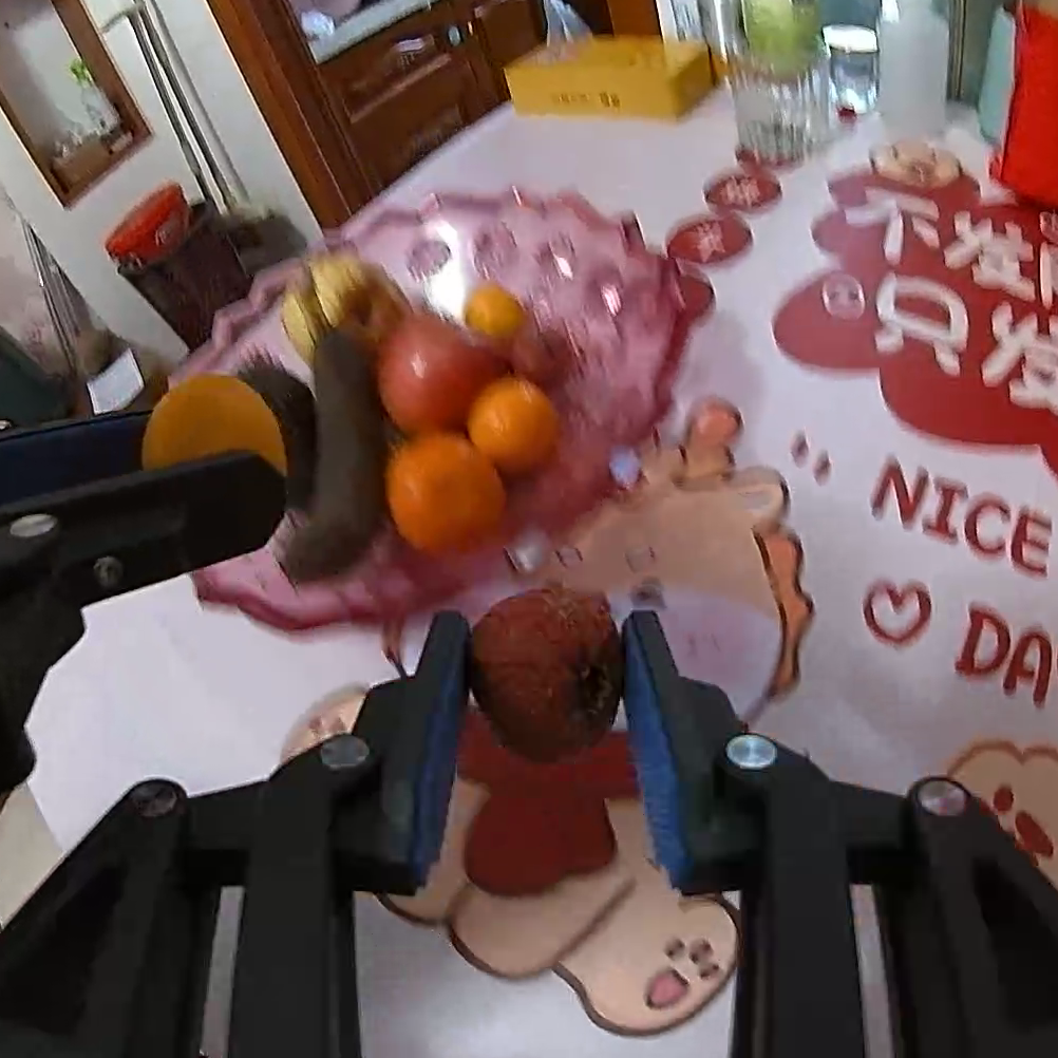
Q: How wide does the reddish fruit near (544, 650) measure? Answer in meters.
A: 0.027 m
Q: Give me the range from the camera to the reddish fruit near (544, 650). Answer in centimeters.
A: 10.5 cm
